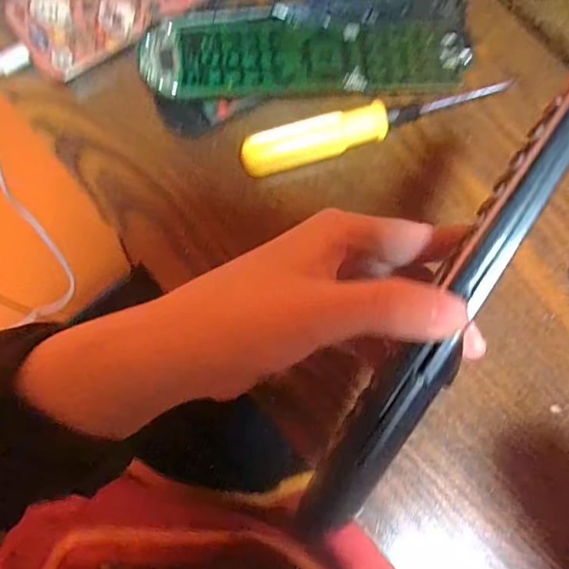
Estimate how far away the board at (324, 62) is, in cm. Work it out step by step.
Edges: (138, 60), (471, 52)
Actual span parallel to the image plane ≈ 18.9 cm
Span in pixels = √((471 − 138)² + (60 − 52)²) = 333 px
Focal length ≈ 490 px
Depth = focal length × actual span / span in pixels = 490 × 18.9 / 333 = 27.8 cm
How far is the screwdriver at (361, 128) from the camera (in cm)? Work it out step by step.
Edges: (240, 161), (511, 84)
Actual span parallel to the image plane ≈ 15.9 cm
Span in pixels = √((511 − 240)² + (161 − 84)²) = 282 px
Depth = focal length × actual span / span in pixels = 490 × 15.9 / 282 = 27.6 cm
